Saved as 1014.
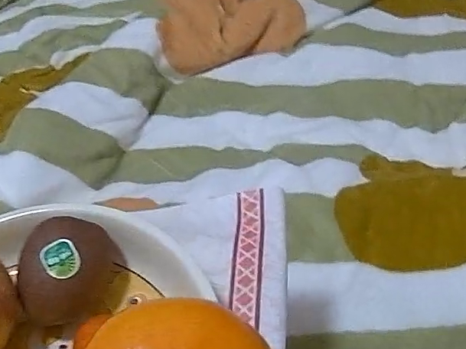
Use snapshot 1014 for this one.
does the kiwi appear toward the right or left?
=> left
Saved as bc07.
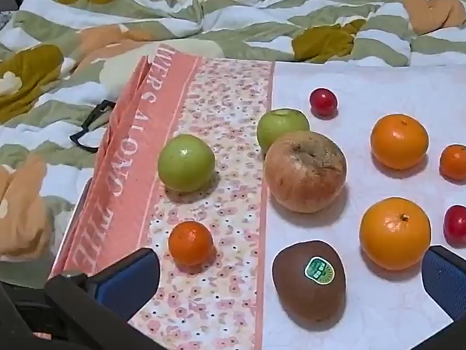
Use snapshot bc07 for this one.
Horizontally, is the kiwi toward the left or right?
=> right
